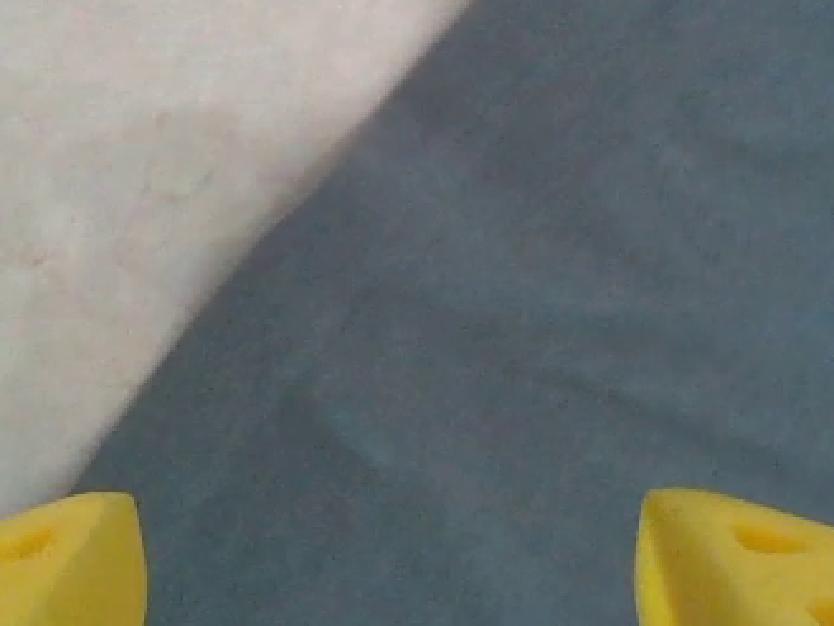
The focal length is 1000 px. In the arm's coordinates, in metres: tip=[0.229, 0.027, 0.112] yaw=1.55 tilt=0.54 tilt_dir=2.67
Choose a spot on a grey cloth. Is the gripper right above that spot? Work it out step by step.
Grey cloth: pixel (787, 196)
Going straight down, the gripper lands at: (256, 373)
Offset right in the picture ≈ 0.112 m
Offset up in the picture ≈ 0.031 m
Picture right, in the arm's axes = (cos(yaw), sin(yaw)) = (cos(1.55), sin(1.55)) = (0.021, 1.000)
Picture up, in the arm's axes = (-sin(yaw), cos(yaw)) = (-1.000, 0.021)
Move = offset right * picture right + offset up * picture up = 0.112 * (0.021, 1.000) + 0.031 * (-1.000, 0.021) = (-0.029, 0.113) m
Target = tip + move = (0.229, 0.027) + (-0.029, 0.113) = (0.200, 0.140) m
Distance to move = sqrt((-0.029)^2 + 0.113^2) = 0.117 m
Lined up (within 0.02 m)? 0.117 >= 0.02, so no
